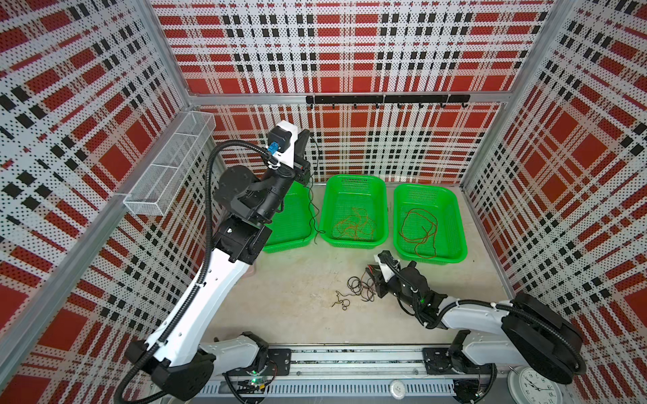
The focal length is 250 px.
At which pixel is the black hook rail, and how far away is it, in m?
(334, 100), 0.897 m
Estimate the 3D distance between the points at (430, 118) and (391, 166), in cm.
28.7
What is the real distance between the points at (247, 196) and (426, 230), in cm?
85.2
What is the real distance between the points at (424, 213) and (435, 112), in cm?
42.5
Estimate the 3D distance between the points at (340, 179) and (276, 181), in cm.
69.7
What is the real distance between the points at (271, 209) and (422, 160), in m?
0.93
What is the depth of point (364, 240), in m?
1.03
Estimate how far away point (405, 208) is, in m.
1.14
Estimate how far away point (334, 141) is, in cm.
109.9
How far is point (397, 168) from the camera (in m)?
1.23
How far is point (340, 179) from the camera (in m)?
1.15
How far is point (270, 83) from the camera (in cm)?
88.6
